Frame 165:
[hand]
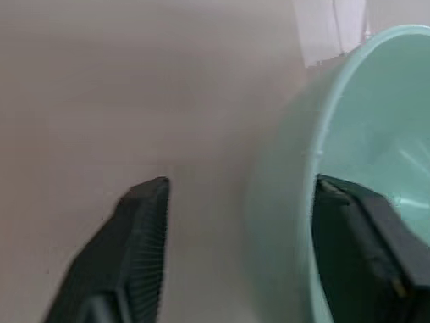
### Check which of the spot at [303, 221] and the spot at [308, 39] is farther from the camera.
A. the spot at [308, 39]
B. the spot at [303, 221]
A. the spot at [308, 39]

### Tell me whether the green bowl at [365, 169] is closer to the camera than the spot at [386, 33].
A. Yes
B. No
B. No

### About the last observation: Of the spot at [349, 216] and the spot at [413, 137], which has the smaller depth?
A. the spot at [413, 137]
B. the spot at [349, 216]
B. the spot at [349, 216]

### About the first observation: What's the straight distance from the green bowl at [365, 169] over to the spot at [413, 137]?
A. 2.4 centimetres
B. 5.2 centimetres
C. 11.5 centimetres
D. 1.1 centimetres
A. 2.4 centimetres

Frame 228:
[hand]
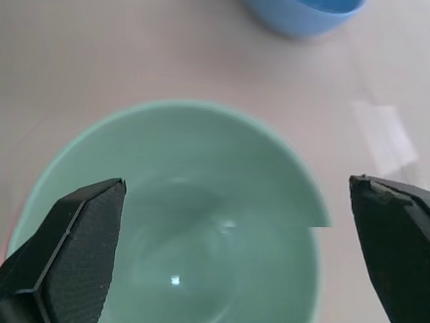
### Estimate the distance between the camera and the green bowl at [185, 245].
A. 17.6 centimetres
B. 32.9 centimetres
A. 17.6 centimetres

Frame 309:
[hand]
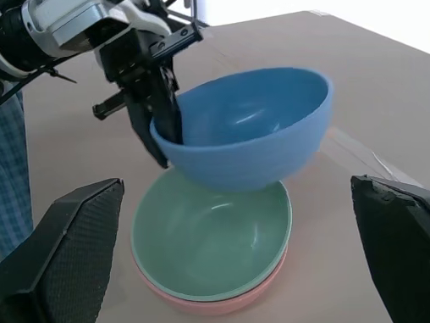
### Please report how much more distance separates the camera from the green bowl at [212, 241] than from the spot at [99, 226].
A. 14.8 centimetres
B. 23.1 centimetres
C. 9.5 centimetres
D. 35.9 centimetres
B. 23.1 centimetres

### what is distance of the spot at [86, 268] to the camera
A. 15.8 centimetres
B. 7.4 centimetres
B. 7.4 centimetres

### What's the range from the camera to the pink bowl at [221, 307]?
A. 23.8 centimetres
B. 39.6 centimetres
A. 23.8 centimetres

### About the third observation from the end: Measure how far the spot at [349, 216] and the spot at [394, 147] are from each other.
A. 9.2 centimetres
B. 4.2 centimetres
A. 9.2 centimetres

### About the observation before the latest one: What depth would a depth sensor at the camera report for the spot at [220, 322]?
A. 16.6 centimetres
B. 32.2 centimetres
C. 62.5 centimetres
A. 16.6 centimetres

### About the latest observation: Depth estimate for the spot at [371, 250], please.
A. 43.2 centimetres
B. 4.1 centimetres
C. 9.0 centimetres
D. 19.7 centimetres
C. 9.0 centimetres

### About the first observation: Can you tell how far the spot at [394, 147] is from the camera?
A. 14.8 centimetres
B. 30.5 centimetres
A. 14.8 centimetres

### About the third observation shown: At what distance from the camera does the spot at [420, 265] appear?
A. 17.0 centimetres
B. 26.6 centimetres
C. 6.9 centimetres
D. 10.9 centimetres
C. 6.9 centimetres

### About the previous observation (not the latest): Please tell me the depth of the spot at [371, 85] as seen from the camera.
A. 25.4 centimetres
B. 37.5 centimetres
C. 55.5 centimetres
B. 37.5 centimetres

